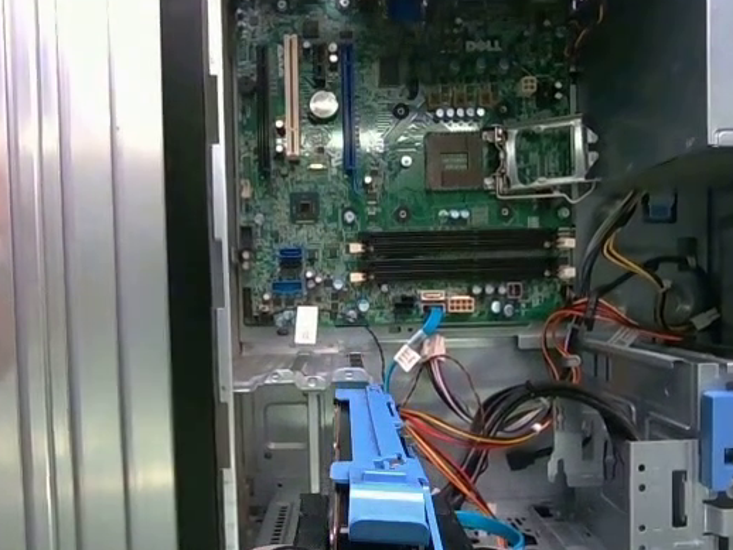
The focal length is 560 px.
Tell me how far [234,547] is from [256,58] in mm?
320

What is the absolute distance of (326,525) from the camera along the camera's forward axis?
124 millimetres

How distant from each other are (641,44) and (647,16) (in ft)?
0.049

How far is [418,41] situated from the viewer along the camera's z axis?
0.416 m

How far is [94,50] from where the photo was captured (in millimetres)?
423

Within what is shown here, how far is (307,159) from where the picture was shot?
0.411 metres

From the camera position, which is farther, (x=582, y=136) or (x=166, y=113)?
(x=582, y=136)

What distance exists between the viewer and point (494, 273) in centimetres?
41.1

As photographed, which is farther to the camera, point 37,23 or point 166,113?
point 37,23

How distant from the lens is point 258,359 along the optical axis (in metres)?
0.374

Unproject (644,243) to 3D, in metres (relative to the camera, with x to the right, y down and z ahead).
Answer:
(0.209, -0.023, 0.429)

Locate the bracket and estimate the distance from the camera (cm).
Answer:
(379,499), 11.8 cm

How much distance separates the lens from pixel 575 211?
0.427 meters

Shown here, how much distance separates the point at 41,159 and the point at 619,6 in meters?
0.420

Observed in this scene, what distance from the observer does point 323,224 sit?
41.0 centimetres

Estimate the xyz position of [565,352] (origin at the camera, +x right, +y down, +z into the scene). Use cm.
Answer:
(14.0, 5.5, 39.9)

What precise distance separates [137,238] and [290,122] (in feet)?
0.485
